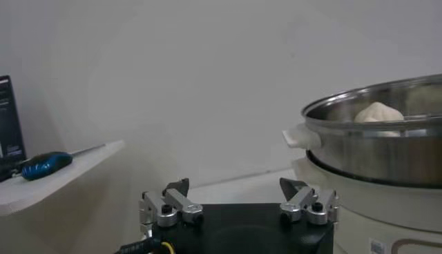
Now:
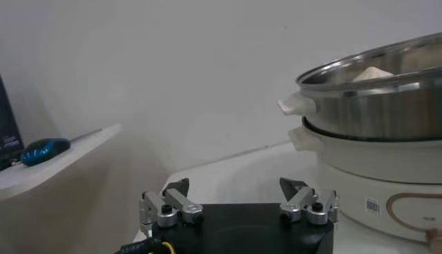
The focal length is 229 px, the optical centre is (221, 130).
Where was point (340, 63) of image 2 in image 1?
[346, 95]
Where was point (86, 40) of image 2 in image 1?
[98, 56]
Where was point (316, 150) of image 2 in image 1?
[320, 184]
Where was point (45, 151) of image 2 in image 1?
[47, 166]
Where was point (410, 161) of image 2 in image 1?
[417, 207]
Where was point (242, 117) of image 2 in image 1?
[245, 140]
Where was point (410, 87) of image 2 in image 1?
[417, 133]
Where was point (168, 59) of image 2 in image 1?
[176, 79]
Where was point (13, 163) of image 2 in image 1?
[13, 175]
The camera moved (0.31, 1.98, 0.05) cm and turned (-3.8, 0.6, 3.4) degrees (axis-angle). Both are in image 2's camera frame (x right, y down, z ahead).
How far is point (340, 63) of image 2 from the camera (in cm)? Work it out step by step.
Match in image 1: (346, 95)
Lens distortion: small
Corrected for the turn = (346, 95) rotated by (3.8, -0.6, -3.4) degrees = (342, 72)
Parallax in y = 72 - 63 = 9 px, too small to triangulate
Depth ≈ 44.8 cm
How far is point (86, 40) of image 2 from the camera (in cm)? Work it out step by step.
Match in image 1: (98, 56)
Lens distortion: small
Corrected for the turn = (98, 56) rotated by (3.8, -0.6, -3.4) degrees = (87, 46)
Parallax in y = 46 - 40 = 6 px, too small to triangulate
Depth ≈ 66.1 cm
